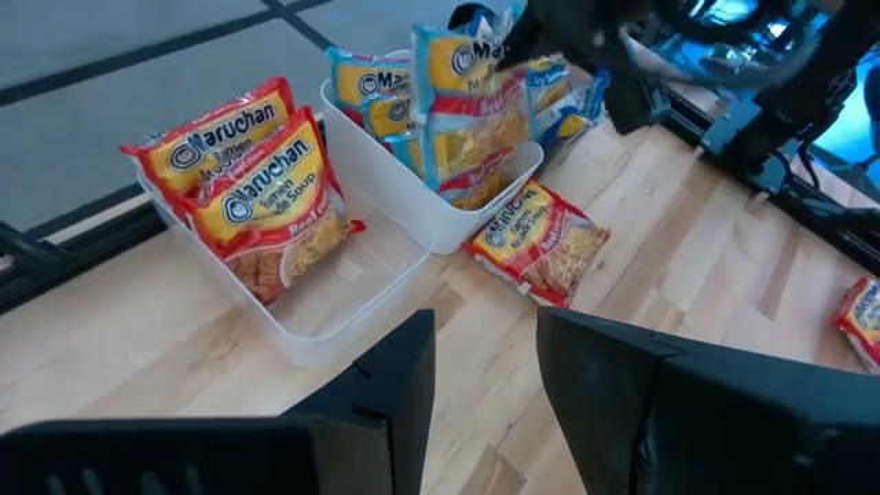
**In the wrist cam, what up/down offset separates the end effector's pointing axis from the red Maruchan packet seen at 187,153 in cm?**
1.5 centimeters up.

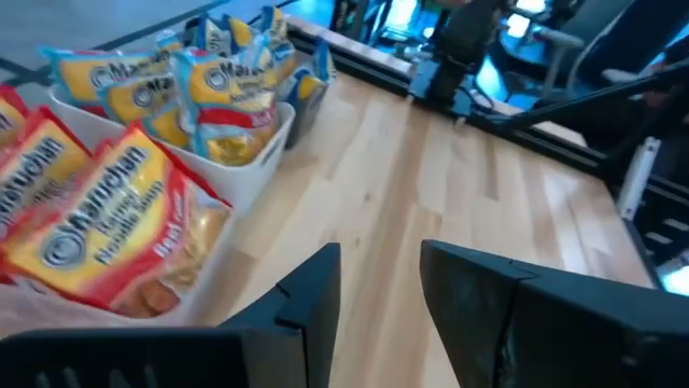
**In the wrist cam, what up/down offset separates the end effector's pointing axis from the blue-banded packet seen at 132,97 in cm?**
3.4 centimeters up.

